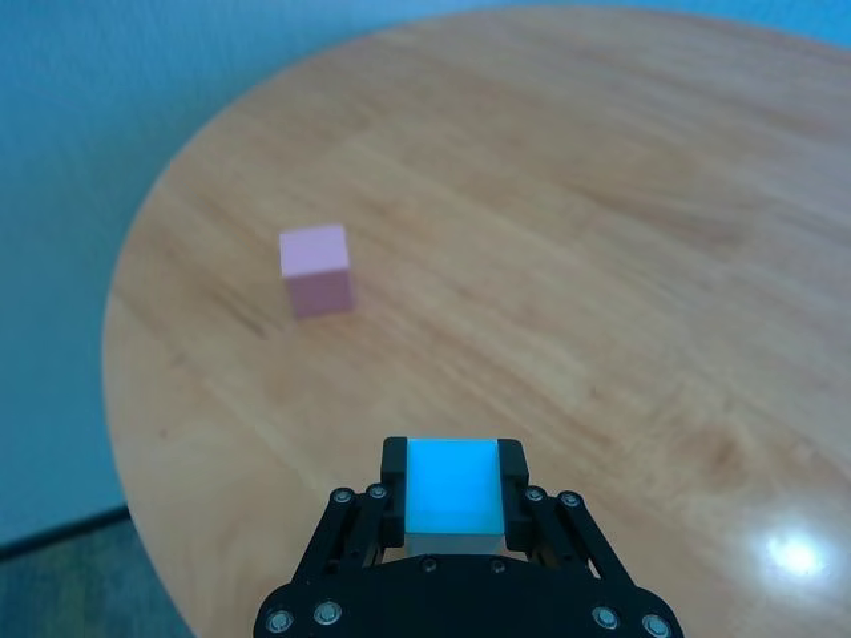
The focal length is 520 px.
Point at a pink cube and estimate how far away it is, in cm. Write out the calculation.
Pixel: (314, 253)
Edge pixels: (309, 227), (322, 313)
Size in the image = sqrt((322 - 309)^2 + (313 - 227)^2) = 87 px
True size: about 4.1 cm
Distance = focal length * true size / size in the image = 520 * 4.1 / 87 = 24.5 cm
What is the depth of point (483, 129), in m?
0.359
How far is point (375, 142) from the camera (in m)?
0.351
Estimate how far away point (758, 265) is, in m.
0.276
